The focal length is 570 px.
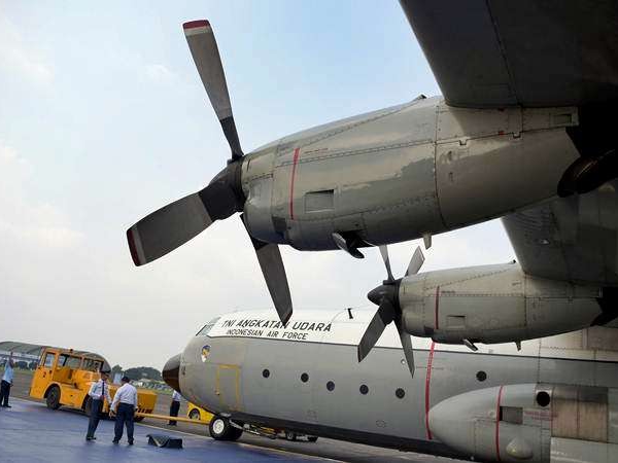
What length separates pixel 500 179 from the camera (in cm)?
503

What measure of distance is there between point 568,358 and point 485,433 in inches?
99.0

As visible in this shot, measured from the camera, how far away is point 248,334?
1594 centimetres

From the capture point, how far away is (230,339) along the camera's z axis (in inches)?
639

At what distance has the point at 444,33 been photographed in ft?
14.6

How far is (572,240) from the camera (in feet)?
26.5

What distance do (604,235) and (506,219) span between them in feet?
4.29

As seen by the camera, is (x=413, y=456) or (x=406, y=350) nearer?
(x=406, y=350)

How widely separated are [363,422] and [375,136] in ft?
30.1

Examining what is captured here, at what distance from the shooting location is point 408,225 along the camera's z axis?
5.42m

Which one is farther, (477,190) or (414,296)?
(414,296)

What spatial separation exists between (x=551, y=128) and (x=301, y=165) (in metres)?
2.58

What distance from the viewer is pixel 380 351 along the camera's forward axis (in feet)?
44.4

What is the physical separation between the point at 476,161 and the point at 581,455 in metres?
6.87

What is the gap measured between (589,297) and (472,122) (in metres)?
5.89

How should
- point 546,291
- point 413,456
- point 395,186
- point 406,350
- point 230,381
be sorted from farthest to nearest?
1. point 413,456
2. point 230,381
3. point 406,350
4. point 546,291
5. point 395,186

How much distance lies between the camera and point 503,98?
4968 millimetres

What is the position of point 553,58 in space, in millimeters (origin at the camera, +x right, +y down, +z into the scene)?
(1917, -1360, 4394)

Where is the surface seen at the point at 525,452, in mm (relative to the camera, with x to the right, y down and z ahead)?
(3934, 4009, 10184)

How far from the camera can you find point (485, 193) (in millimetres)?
5084

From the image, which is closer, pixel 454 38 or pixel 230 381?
pixel 454 38

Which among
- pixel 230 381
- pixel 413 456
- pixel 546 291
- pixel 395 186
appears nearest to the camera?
pixel 395 186

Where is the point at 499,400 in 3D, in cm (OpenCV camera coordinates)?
(366, 326, 1082)
